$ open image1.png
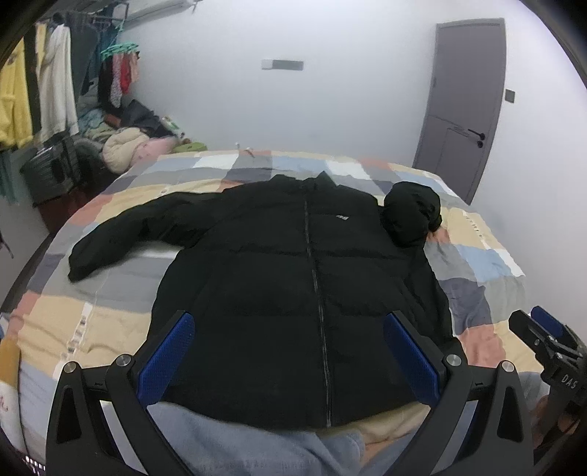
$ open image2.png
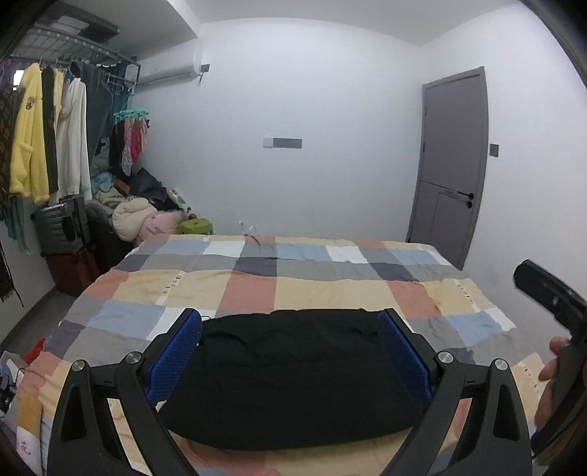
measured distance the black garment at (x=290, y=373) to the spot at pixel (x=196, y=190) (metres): 1.99
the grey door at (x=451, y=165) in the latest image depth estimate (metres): 1.46
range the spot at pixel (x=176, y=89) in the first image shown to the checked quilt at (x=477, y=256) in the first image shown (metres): 2.37
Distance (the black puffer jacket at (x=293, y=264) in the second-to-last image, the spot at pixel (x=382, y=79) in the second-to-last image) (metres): 2.02
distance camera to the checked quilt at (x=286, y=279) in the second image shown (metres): 0.88
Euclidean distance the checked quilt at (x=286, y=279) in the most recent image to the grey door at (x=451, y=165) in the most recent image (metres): 1.71
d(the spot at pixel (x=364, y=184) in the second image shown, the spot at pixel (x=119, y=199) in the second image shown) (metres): 2.30
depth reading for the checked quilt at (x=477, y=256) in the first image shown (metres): 0.57
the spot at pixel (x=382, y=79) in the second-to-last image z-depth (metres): 1.48
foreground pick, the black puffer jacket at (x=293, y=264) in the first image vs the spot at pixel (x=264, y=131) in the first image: black puffer jacket at (x=293, y=264) in the first image
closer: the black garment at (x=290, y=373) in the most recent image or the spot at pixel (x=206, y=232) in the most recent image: black garment at (x=290, y=373) in the most recent image
